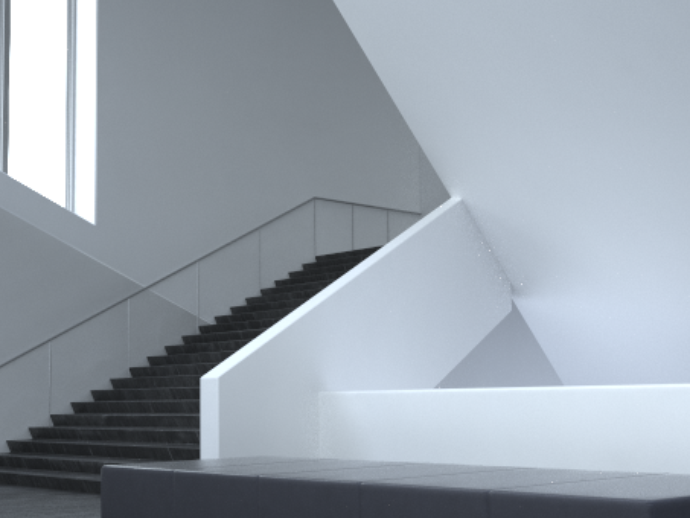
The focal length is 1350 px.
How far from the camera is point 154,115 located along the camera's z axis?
2240 centimetres

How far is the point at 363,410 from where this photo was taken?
47.7ft

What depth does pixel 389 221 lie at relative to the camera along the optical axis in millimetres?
27131

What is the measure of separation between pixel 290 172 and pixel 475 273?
678cm

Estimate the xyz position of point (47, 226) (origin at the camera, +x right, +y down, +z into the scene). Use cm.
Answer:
(-438, -49, 2058)

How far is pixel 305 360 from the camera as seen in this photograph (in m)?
15.1

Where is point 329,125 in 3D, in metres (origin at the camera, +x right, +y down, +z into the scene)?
(-0.28, -2.55, 25.89)

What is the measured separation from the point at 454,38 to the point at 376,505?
833 centimetres

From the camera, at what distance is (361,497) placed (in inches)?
316

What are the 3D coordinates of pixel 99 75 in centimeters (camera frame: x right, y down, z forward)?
(-381, -288, 2156)

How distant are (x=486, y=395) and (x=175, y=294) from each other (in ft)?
34.4

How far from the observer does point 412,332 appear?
1725 cm

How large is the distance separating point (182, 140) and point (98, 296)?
3.18 meters

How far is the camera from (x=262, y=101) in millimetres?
24465

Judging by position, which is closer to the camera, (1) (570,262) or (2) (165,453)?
(2) (165,453)

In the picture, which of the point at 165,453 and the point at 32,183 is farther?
the point at 32,183

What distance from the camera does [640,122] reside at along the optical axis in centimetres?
1392

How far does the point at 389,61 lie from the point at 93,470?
6113 mm

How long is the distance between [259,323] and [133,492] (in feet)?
35.8

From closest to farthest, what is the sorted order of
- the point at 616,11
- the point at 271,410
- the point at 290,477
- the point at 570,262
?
the point at 290,477, the point at 616,11, the point at 271,410, the point at 570,262

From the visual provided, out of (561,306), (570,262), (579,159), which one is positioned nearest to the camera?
(579,159)

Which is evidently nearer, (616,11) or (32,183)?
(616,11)

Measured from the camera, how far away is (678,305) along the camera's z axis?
16.8 meters
